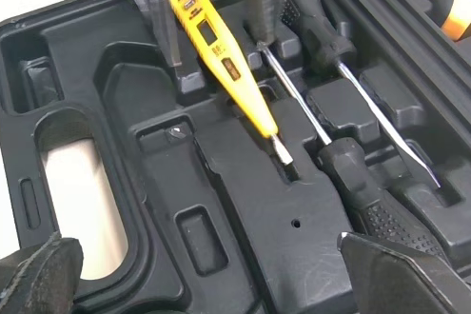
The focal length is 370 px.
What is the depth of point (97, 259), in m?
0.168
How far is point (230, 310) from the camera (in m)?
0.144
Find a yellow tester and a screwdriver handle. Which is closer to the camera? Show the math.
Yellow tester: at (216, 45), depth ≈ 17.0 cm
Screwdriver handle: at (377, 214), depth ≈ 14.4 cm
Comparison: 14.4 < 17.0
Answer: screwdriver handle
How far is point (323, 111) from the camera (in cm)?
16.6
